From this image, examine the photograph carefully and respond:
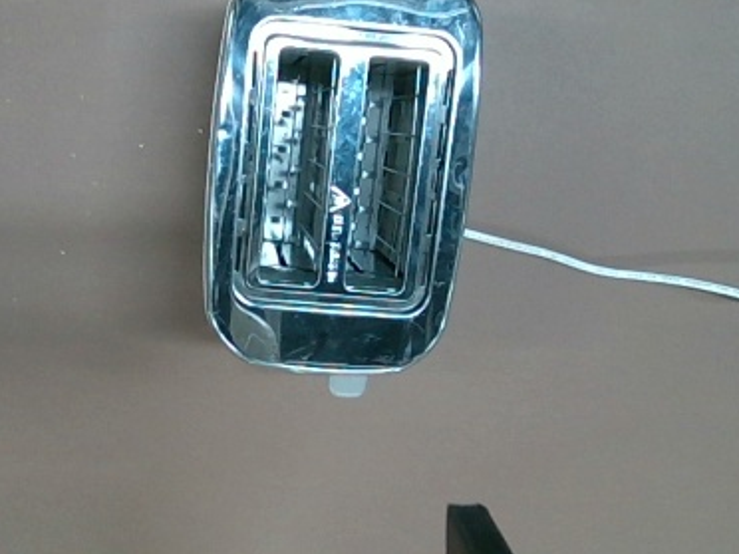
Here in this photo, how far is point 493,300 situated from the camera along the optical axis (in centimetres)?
67.7

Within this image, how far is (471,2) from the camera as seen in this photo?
44.9cm

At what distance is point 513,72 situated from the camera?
2.103 ft

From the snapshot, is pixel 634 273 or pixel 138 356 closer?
pixel 138 356

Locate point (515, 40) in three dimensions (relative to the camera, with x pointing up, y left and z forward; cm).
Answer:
(19.3, -11.7, 63.6)

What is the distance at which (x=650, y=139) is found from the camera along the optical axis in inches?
26.45

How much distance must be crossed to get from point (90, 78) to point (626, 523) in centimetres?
61.3

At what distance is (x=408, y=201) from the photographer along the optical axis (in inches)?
19.15

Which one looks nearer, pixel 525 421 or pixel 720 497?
pixel 525 421

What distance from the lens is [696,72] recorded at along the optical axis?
66.7 centimetres

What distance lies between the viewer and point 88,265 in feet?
2.008

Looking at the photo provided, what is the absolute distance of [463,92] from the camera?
1.516ft

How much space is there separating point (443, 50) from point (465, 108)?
0.037m

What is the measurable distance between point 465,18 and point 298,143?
0.487 ft

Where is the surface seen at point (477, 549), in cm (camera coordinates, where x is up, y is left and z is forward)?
(-4.6, -1.8, 13.6)

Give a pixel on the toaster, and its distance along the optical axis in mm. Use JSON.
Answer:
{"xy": [342, 175], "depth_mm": 457}

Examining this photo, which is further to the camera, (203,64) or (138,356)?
(138,356)

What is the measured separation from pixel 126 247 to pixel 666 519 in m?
0.544
